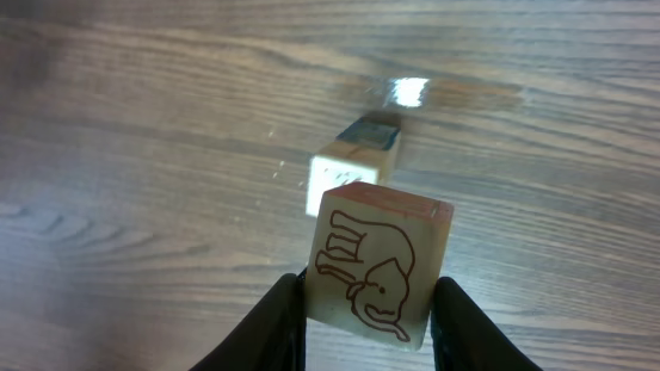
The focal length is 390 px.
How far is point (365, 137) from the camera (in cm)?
21.8
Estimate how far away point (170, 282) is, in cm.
32.9
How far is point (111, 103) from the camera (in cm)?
29.3
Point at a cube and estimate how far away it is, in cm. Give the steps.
Location: (383, 227)
Edge pixels: (312, 248), (436, 278)
Size in pixels = √((436 − 312)² + (278 − 248)²) = 128 px
Actual size ≈ 2.9 cm
Depth = focal length × actual size ÷ size in pixels = 390 × 2.9 ÷ 128 = 8.8 cm
